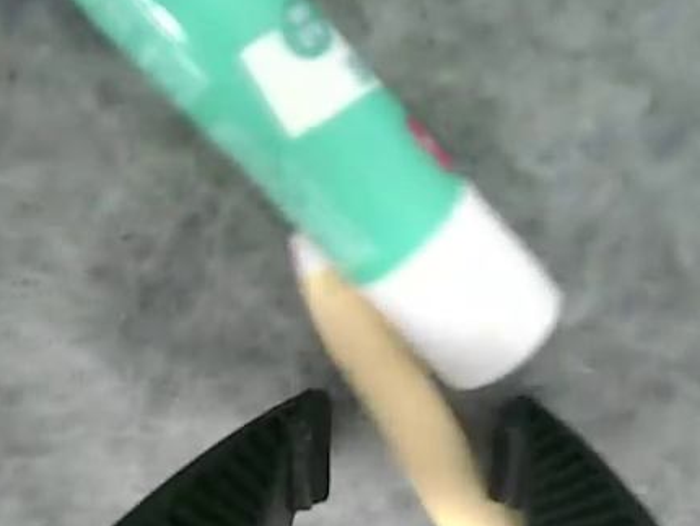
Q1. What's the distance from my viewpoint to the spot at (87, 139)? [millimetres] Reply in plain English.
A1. Its depth is about 107 millimetres.

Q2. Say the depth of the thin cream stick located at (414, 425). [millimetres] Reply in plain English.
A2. Depth: 116 millimetres.

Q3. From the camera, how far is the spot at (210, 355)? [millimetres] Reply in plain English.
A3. Roughly 119 millimetres from the viewpoint.

